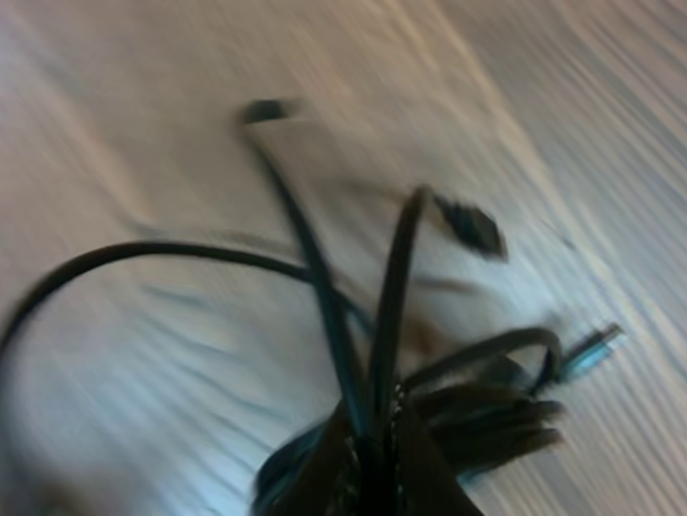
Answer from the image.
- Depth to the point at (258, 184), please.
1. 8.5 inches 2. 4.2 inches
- 1
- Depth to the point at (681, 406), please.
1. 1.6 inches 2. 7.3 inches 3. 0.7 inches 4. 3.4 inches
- 2
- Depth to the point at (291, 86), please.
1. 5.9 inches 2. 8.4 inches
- 2
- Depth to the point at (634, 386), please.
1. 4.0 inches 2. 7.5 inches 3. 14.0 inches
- 2
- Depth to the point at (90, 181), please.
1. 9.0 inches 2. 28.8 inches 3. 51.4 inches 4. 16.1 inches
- 1
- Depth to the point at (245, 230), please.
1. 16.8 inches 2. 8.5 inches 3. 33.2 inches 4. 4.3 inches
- 2
